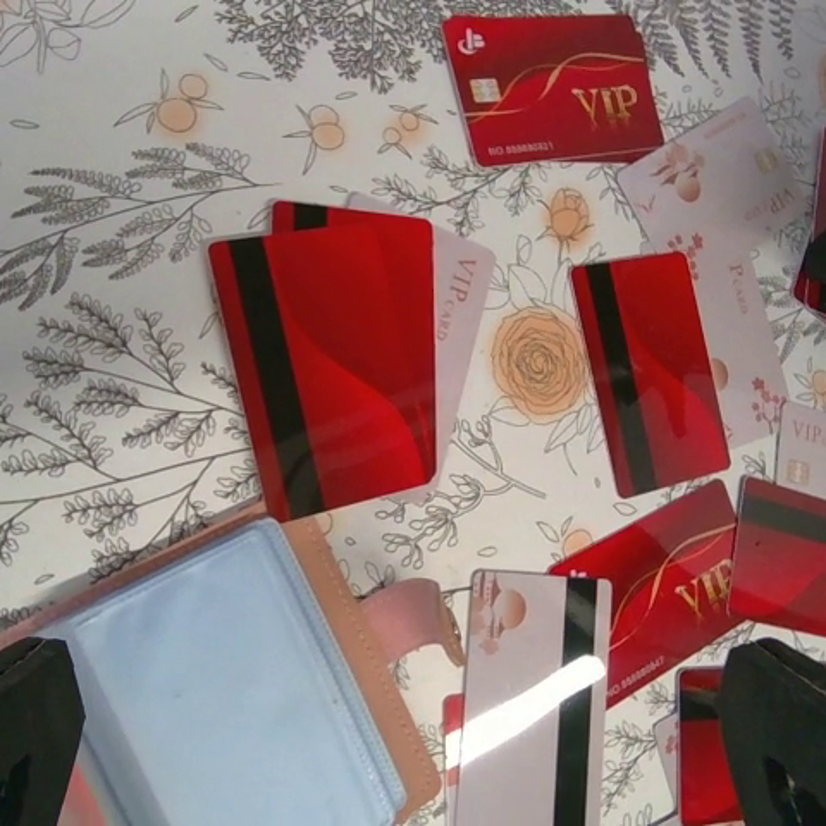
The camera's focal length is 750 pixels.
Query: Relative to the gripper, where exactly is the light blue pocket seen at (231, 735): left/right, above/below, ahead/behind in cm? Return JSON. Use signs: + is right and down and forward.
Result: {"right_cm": -4.5, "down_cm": 9.3, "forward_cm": 7.3}
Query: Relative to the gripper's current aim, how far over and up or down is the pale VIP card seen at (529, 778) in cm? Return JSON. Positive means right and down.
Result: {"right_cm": 4.3, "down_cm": 14.0}
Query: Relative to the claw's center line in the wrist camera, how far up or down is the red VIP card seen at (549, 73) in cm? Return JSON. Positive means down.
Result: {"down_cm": -6.9}
